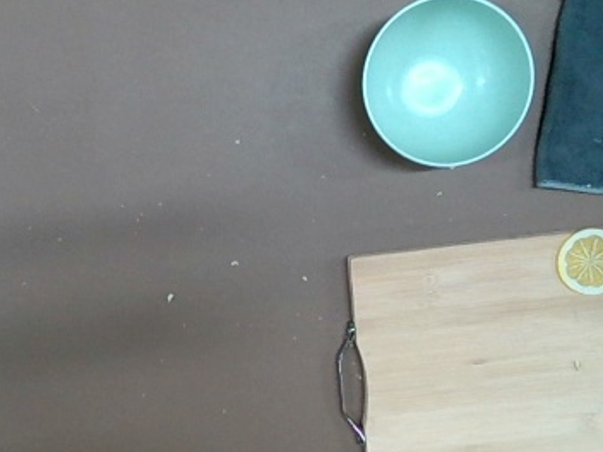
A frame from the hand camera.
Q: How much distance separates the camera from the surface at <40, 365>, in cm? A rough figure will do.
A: 59
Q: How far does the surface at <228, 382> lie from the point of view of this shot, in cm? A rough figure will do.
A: 61
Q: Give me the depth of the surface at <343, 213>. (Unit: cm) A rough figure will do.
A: 60
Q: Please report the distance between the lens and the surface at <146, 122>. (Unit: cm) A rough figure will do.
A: 57
